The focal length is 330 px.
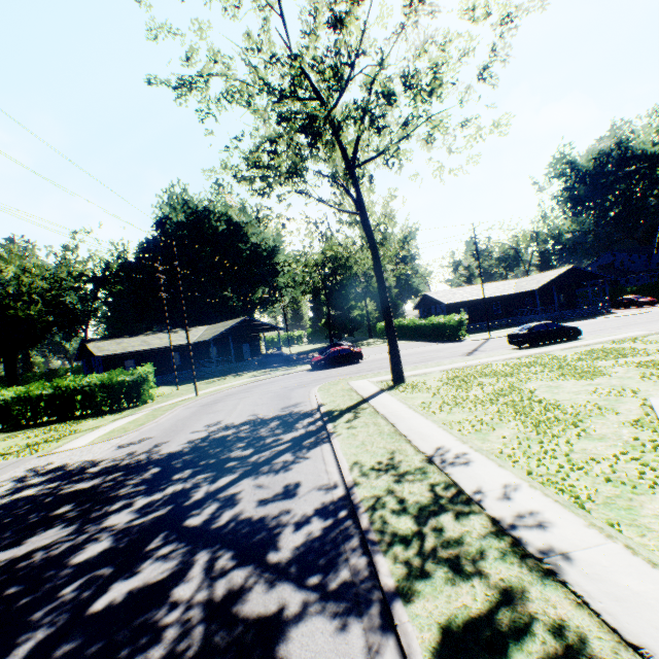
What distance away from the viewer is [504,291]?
47062 mm

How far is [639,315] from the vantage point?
33250mm

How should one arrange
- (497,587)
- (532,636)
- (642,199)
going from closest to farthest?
(532,636), (497,587), (642,199)

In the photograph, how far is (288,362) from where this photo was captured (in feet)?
128

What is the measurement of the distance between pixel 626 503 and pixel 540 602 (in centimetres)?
299

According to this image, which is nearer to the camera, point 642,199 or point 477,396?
point 477,396

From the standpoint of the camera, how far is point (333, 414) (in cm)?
1348

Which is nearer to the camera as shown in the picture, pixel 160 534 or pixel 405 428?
pixel 160 534

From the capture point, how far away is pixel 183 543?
20.6ft

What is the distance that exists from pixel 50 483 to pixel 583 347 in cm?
2687

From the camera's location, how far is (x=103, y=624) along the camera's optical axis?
4.61m

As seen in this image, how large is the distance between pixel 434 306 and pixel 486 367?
32.5 meters

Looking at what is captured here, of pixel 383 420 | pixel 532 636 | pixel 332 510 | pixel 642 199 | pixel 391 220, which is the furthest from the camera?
pixel 642 199

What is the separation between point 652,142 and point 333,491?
9339 cm

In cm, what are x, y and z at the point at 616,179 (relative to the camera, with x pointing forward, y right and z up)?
(6594, 5739, 2998)

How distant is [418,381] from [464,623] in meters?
14.6

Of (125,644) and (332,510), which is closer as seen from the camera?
(125,644)

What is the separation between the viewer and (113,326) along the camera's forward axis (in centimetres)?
7538

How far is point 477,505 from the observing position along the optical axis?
5.88 metres

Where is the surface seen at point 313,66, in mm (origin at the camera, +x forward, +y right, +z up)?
(13250, -642, 10579)

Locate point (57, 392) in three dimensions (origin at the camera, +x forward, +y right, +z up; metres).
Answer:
(23.98, -19.82, -4.61)

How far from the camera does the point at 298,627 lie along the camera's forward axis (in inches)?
162

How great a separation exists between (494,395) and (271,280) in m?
65.3
